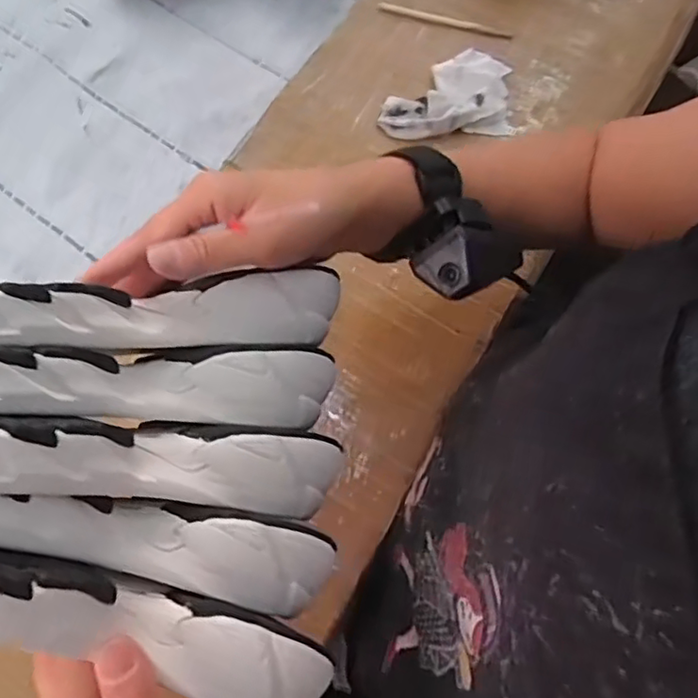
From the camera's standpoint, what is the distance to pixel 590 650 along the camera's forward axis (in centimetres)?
21.2

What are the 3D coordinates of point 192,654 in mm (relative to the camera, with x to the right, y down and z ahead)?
(-65, 122, 248)

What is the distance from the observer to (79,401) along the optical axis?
225mm

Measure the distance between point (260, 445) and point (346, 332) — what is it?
202 millimetres

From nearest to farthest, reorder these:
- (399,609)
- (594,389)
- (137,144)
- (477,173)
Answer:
(594,389) < (477,173) < (399,609) < (137,144)

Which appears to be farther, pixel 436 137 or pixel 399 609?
pixel 436 137

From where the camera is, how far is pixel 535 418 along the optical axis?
0.859 ft

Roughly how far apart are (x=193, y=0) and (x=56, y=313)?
0.50 meters

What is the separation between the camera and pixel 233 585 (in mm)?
267

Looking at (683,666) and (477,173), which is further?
(477,173)

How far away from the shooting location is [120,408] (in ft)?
0.80

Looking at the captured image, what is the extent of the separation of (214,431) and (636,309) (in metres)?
0.17

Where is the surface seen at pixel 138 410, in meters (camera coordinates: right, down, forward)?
(-0.091, 0.026, 0.251)

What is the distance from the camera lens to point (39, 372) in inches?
8.32

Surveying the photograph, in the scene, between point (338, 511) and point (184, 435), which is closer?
point (184, 435)

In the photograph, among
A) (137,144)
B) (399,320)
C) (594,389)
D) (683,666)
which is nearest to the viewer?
(683,666)

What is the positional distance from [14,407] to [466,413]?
0.812ft

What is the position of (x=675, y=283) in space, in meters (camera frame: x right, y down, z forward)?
(0.109, -0.024, 0.223)

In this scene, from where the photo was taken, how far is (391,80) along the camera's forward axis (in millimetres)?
545

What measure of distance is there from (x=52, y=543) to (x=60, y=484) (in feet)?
0.08

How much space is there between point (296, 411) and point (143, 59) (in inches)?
17.31

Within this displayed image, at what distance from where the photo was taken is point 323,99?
0.52m

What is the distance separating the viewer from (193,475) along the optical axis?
0.857 ft
